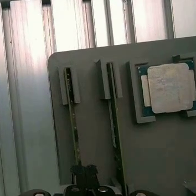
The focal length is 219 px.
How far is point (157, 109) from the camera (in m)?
0.20
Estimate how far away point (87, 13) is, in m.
0.22
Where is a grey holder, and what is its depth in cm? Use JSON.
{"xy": [157, 150], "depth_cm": 20.8}
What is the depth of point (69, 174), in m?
0.21
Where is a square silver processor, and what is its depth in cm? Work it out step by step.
Position in the image: (170, 88)
Edges: (169, 64), (174, 111)
Apparent size = sqrt((174 - 169)^2 + (111 - 64)^2) = 47 px
Actual size ≈ 4.3 cm
Distance from the camera = focal length * actual size / apparent size = 219 * 4.3 / 47 = 20.0 cm
